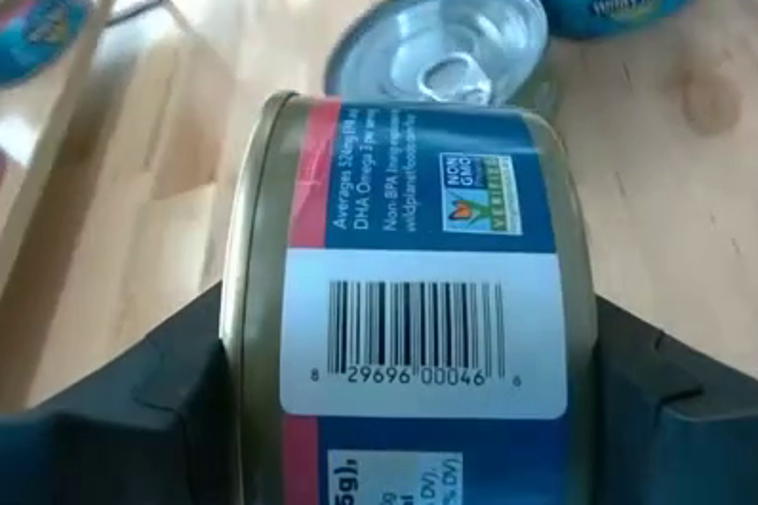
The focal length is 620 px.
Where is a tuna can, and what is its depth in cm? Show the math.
Pixel: (408, 313)
Opposite edges: (223, 306), (593, 306)
Apparent span = 593 - 223 = 370 px
Actual span ≈ 4.8 cm
Depth = focal length * actual span / apparent span = 620 * 4.8 / 370 = 8.0 cm
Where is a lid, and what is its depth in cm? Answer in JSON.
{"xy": [446, 44], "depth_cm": 22.8}
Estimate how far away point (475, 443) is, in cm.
7.4
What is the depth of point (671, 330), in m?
0.17
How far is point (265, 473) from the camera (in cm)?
7.6
